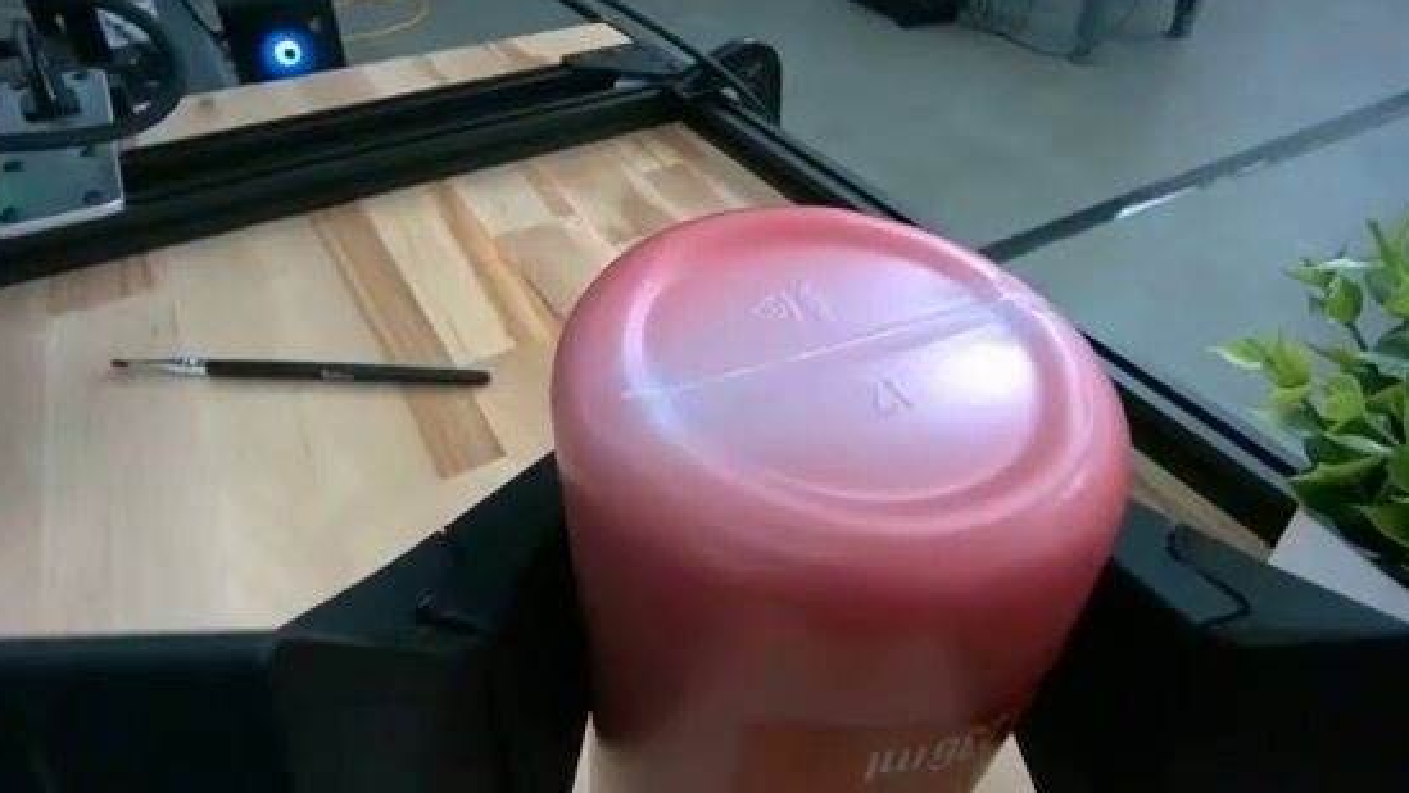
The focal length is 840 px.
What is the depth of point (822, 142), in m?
2.35
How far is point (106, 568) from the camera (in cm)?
24.1
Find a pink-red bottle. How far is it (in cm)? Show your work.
Location: (840, 429)
Endpoints: (565, 500), (1122, 500)
Span in the image = 1122 - 565 = 557 px
Physical span ≈ 4.3 cm
Depth = focal length × physical span / span in the image = 840 × 4.3 / 557 = 6.5 cm
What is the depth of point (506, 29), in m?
3.01
